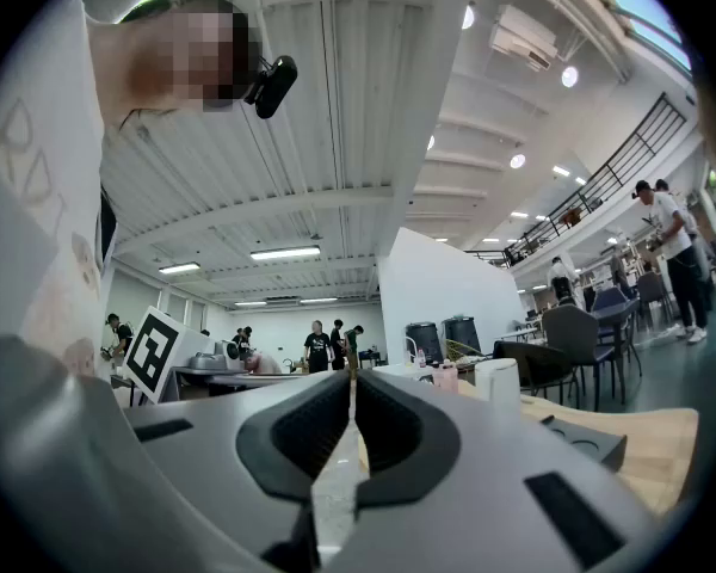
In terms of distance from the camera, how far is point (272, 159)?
147.4 cm

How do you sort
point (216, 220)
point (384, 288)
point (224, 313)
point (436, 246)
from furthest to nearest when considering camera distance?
1. point (224, 313)
2. point (436, 246)
3. point (384, 288)
4. point (216, 220)

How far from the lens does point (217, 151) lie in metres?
1.223

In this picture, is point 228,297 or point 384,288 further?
point 228,297

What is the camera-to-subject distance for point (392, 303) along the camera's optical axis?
3.285 meters

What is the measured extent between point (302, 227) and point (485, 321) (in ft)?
13.580

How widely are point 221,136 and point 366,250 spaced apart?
2869 millimetres

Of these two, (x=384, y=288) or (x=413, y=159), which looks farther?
(x=384, y=288)

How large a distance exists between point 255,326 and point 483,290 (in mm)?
6369

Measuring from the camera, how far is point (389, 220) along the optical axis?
7.620ft

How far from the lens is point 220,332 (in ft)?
15.719

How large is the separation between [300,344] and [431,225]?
7.027 meters

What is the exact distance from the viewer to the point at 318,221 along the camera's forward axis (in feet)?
8.371

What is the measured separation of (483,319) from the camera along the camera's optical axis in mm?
3538

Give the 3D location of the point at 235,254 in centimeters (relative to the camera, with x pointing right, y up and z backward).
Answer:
(-238.7, 61.1, -307.7)

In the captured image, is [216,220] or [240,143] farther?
[216,220]

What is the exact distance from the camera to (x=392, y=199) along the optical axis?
201.2 centimetres

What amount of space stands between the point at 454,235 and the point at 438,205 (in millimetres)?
2603

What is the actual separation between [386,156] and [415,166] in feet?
1.161

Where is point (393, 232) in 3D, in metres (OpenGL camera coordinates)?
(0.525, 0.803, -2.584)

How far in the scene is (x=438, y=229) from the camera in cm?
774.0

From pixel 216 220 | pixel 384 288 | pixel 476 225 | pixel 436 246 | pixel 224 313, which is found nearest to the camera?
pixel 216 220

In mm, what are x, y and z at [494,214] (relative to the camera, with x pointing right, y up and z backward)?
(5279, 2742, -5737)
